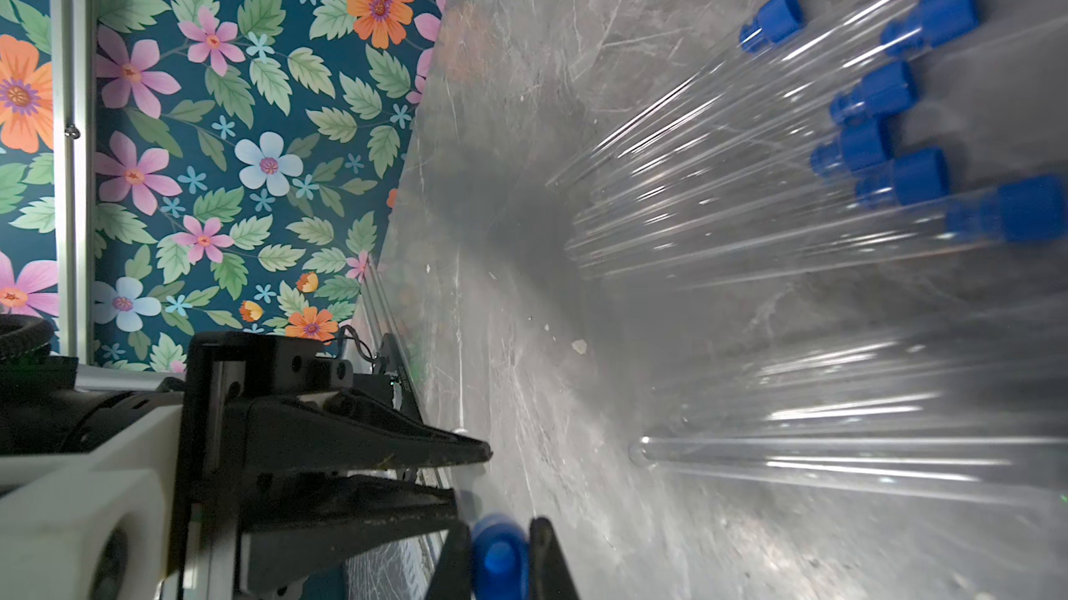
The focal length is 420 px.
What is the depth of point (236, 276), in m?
0.697
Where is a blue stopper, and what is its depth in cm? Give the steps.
Position in the image: (940, 19)
Opposite edges: (919, 1), (941, 44)
Size in pixels = sqrt((941 - 919)^2 + (44 - 1)^2) = 48 px
Physical size ≈ 1.4 cm
Distance from the camera = focal length * physical size / size in pixels = 420 * 1.4 / 48 = 12.2 cm
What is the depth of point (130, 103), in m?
0.548
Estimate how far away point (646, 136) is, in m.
0.233
